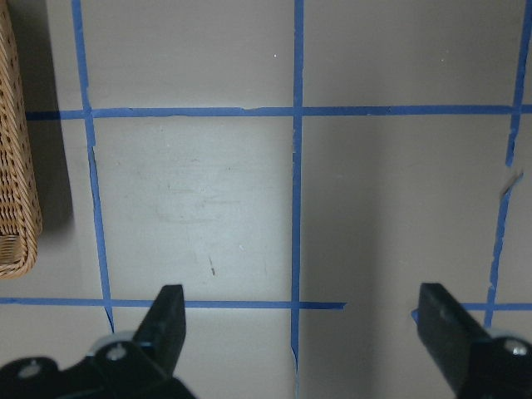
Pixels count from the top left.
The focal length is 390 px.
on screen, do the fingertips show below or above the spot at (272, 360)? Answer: Above.
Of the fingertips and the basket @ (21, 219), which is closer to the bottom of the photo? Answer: The fingertips.
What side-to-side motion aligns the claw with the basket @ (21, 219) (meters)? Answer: 0.282 m left.
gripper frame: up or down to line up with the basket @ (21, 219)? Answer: Down.
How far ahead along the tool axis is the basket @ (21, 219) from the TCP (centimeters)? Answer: ~24.0 cm.
